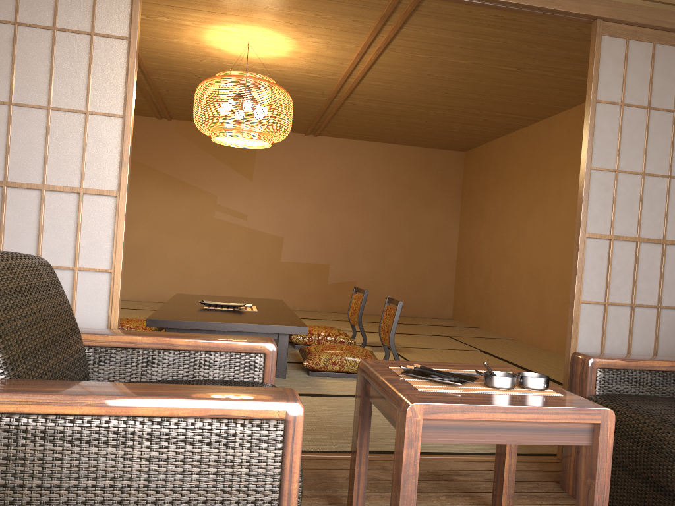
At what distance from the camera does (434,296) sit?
867cm

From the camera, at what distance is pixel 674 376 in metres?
2.19

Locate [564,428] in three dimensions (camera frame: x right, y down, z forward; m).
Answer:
(0.56, 0.41, 1.45)

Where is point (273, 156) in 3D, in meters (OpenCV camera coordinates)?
(-0.89, -1.52, 8.20)

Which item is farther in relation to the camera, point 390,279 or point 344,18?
point 390,279

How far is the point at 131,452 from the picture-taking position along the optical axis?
1.12 meters

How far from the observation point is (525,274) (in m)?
6.66

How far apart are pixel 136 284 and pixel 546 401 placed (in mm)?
7226

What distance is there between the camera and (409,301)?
8606 mm

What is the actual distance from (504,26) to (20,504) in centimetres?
403

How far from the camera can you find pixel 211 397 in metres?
1.16

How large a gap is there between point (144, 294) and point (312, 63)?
428 cm

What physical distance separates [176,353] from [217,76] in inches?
123

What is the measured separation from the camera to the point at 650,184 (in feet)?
12.1

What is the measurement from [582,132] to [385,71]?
2.08 m

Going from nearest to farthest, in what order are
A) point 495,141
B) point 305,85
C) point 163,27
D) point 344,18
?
point 344,18
point 163,27
point 305,85
point 495,141

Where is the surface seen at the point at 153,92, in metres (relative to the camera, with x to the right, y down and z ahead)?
(-2.07, -1.94, 6.58)

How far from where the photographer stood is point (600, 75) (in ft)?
11.2

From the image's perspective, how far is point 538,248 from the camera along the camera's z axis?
639 centimetres

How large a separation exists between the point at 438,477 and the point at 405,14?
302 cm

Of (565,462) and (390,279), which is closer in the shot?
(565,462)

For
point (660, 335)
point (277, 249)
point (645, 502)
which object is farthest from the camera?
point (277, 249)

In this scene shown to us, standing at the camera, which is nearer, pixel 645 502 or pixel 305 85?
pixel 645 502
